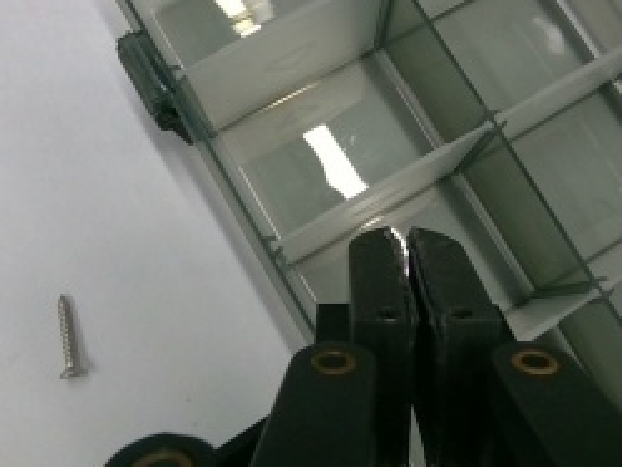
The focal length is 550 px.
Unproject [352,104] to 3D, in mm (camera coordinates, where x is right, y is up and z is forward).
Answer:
(14, 41, 175)

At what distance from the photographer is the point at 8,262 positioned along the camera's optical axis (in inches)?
6.74

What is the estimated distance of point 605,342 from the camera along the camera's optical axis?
0.436 ft

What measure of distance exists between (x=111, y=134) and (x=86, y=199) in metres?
0.022

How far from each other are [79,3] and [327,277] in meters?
0.121

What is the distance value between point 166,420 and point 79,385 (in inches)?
1.10

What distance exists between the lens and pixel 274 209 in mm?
170

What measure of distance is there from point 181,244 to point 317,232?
0.054 m

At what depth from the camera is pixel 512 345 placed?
2.76 inches

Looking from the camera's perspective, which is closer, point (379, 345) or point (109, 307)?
point (379, 345)

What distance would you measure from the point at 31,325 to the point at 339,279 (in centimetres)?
9.3

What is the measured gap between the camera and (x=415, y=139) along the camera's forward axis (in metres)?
0.172

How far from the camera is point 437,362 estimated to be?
73 millimetres

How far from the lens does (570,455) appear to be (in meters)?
0.051

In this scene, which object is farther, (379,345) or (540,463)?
(379,345)

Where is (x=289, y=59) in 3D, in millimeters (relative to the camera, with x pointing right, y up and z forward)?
(-6, 49, 154)

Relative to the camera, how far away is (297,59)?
15.5cm

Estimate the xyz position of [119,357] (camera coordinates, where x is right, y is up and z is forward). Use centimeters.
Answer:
(-5.6, -3.7, 16.5)

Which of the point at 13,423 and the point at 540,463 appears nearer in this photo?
the point at 540,463

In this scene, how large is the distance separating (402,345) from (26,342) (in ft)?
0.442

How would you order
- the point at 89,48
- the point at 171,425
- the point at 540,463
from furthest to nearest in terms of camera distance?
the point at 89,48 → the point at 171,425 → the point at 540,463

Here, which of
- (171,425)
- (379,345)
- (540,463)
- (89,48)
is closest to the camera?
(540,463)

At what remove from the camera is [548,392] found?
0.060 metres
